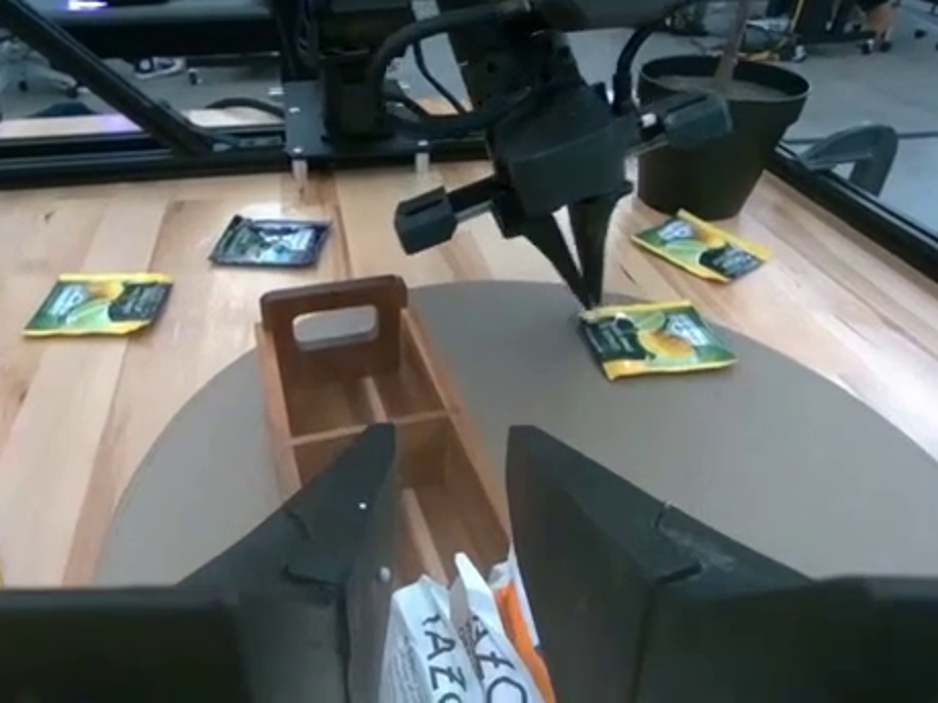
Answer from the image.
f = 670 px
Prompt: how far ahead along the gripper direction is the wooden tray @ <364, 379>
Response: 224 millimetres.

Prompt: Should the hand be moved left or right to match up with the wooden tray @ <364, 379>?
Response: Left.

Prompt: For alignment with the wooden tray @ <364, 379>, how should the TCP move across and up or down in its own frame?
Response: 28 millimetres left, 87 millimetres down.

